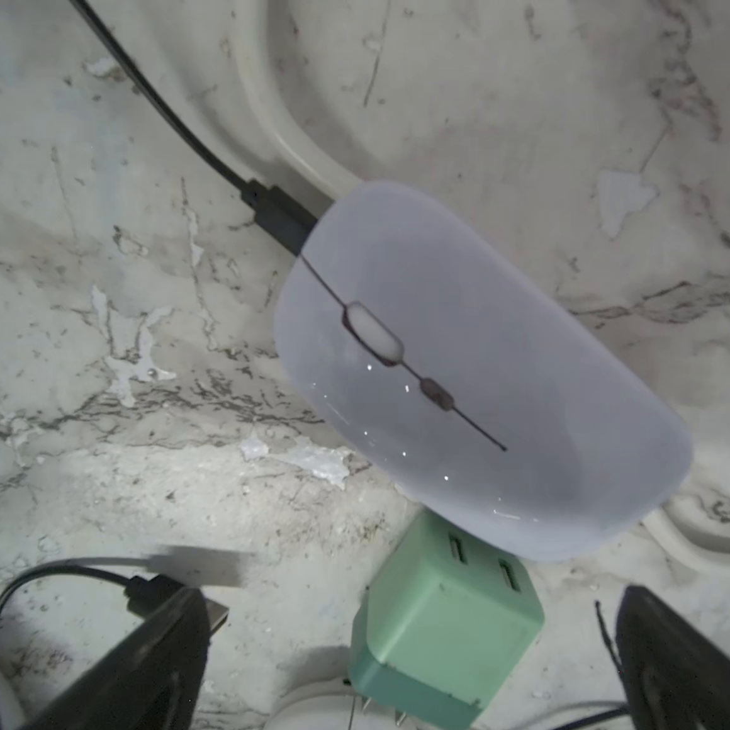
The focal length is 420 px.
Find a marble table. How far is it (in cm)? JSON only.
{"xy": [55, 262], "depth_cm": 10.9}
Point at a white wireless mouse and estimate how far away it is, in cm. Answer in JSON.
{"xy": [474, 371], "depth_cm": 9.0}
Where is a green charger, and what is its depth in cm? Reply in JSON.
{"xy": [443, 646], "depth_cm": 11.1}
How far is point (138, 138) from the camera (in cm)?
10.2
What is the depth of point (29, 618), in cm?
13.9
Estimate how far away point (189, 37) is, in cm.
9.7
